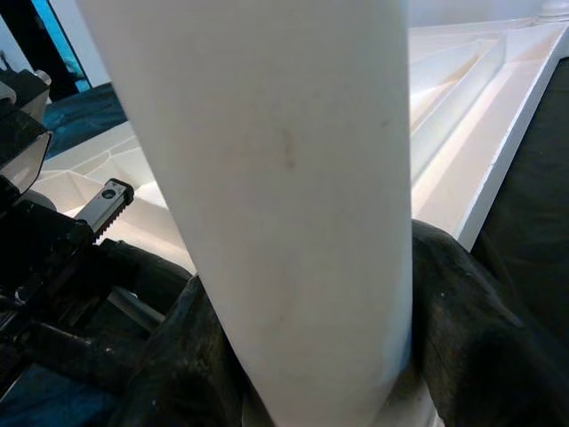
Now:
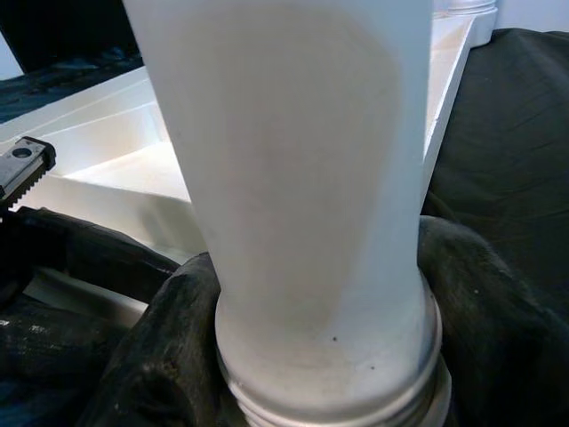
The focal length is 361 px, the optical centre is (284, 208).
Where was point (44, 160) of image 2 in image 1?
[124, 198]
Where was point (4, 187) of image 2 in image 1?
[93, 225]
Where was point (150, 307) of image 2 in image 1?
on the gripper
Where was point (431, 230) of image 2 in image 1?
on the gripper
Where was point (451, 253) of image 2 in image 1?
on the gripper
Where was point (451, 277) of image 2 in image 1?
on the gripper
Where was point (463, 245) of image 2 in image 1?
on the gripper
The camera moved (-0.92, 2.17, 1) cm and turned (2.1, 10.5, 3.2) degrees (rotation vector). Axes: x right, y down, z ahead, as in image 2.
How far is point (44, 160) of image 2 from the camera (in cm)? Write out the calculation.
Same point in image 1: (124, 198)
Lens distortion: small
Corrected for the turn = (124, 198) rotated by (-2.1, -10.5, -3.2) degrees = (37, 223)
Disparity in y = 223 - 160 = 63 px
Pixels from centre = 223 - 208 = 15 px
Depth = (focal length · move down - pixels from centre · move ahead) / disparity = (361 · 2.17 - 15 · 1) / 63 = (783.37 - 15) / 63 = 768.37 / 63 = 12.2 cm
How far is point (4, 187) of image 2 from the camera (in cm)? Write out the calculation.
Same point in image 1: (93, 225)
Lens distortion: small
Corrected for the turn = (93, 225) rotated by (-2.1, -10.5, -3.2) degrees = (-1, 255)
Disparity in y = 255 - 187 = 68 px
Pixels from centre = 255 - 208 = 47 px
Depth = (focal length · move down - pixels from centre · move ahead) / disparity = (361 · 2.17 - 47 · 1) / 68 = (783.37 - 47) / 68 = 736.37 / 68 = 10.8 cm
